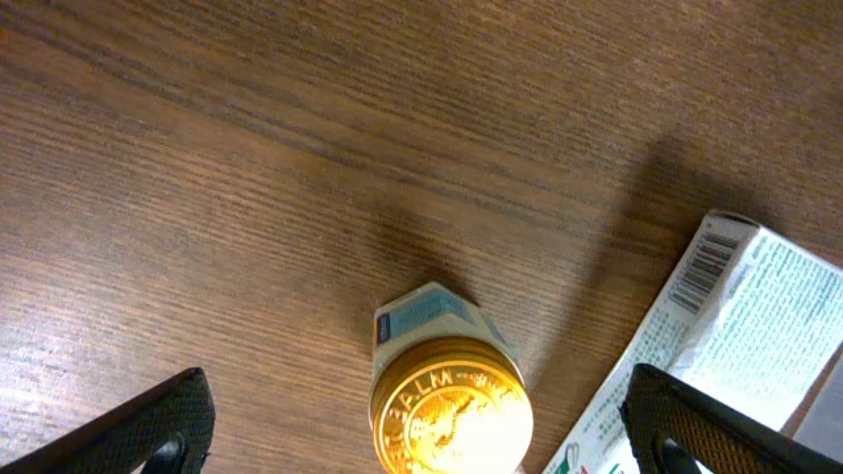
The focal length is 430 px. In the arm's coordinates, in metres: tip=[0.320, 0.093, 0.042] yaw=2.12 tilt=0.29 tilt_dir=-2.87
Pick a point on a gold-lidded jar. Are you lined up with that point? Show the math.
Gold-lidded jar: at (452, 408)
Going straight down, the gripper lands at: (418, 384)
Error right in the picture ≈ 0.009 m
Error up in the picture ≈ -0.005 m
Picture right, in the arm's axes = (cos(yaw), sin(yaw)) = (cos(2.12), sin(2.12)) = (-0.522, 0.853)
Picture up, in the arm's axes = (-sin(yaw), cos(yaw)) = (-0.853, -0.522)
Move = error right × picture right + error up × picture up = 0.009 × (-0.522, 0.853) + (-0.005) × (-0.853, -0.522) = (0.000, 0.010) m
Goal = tip + move = (0.320, 0.093) + (0.000, 0.010) = (0.320, 0.103) m
Length of the move = √(0.000² + 0.010²) = 0.010 m
Lined up (within 0.02 m)? 0.010 < 0.02, so yes
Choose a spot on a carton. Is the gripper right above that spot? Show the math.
Carton: at (718, 356)
Going straight down, the gripper lands at: (418, 384)
Error right in the picture ≈ 0.092 m
Error up in the picture ≈ -0.006 m, ignoring height (the point only appears above the landing spot because of the viewpoint)
Picture right, in the arm's axes = (cos(yaw), sin(yaw)) = (cos(2.12), sin(2.12)) = (-0.522, 0.853)
Picture up, in the arm's axes = (-sin(yaw), cos(yaw)) = (-0.853, -0.522)
Move = error right × picture right + error up × picture up = 0.092 × (-0.522, 0.853) + (-0.006) × (-0.853, -0.522) = (-0.043, 0.082) m
Goal = tip + move = (0.320, 0.093) + (-0.043, 0.082) = (0.277, 0.175) m
Length of the move = √((-0.043)² + 0.082²) = 0.093 m
Lined up (within 0.02 m)? 0.093 ≥ 0.02, so no
